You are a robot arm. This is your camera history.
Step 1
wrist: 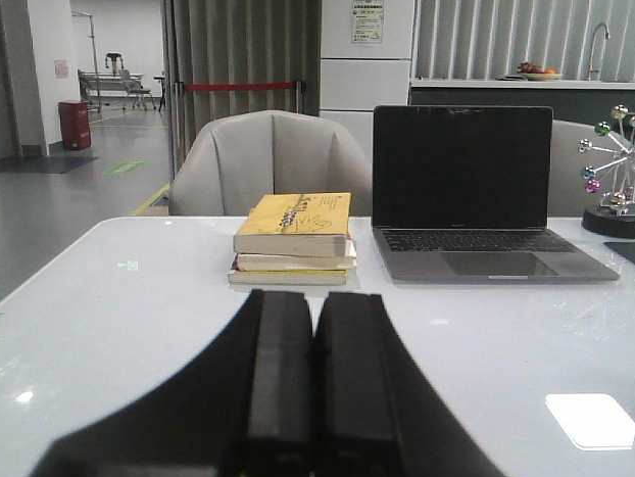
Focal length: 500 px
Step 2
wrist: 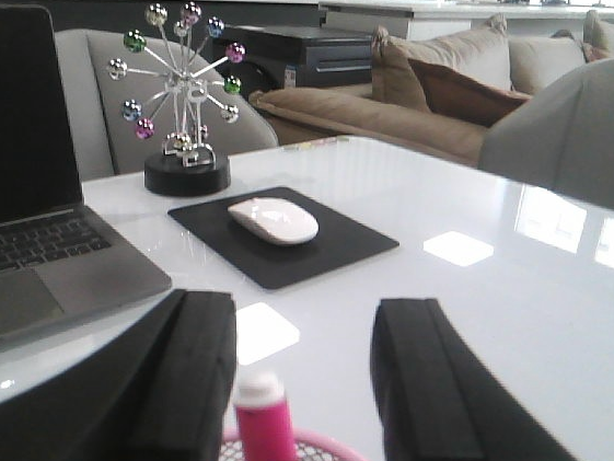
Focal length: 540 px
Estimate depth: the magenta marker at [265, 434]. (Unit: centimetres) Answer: about 13.3 centimeters
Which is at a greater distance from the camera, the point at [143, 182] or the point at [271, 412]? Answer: the point at [143, 182]
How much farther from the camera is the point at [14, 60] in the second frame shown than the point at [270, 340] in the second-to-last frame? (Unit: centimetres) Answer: 42.4 centimeters
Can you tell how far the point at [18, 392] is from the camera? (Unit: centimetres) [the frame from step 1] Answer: about 45.1 centimeters
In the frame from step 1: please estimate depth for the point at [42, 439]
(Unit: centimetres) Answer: about 39.5 centimeters
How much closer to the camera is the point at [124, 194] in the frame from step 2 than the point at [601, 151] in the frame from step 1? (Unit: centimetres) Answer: 24.1 centimeters
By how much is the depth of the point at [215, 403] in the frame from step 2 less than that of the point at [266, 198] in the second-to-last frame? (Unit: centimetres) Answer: 74.6 centimeters
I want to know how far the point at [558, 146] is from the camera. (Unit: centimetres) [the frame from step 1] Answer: about 113.2 centimeters
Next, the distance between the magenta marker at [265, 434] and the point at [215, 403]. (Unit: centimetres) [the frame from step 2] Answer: about 5.0 centimeters
